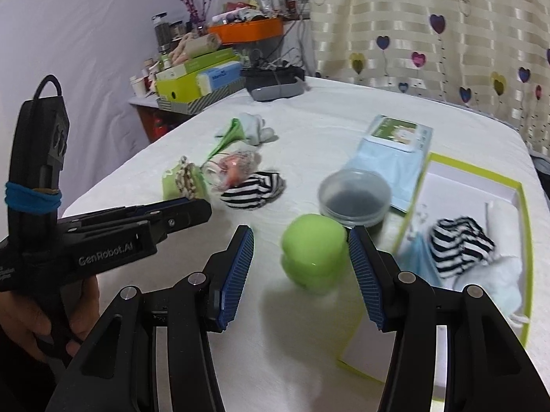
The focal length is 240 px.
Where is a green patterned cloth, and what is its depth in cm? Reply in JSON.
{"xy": [183, 178], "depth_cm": 29.3}
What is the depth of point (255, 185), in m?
0.280
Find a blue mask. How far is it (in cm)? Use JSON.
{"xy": [419, 261], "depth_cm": 17.7}
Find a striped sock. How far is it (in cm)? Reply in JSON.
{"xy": [458, 246], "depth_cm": 17.0}
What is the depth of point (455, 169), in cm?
28.1
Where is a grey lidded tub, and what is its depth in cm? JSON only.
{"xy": [354, 196], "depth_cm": 21.5}
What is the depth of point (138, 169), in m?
0.397
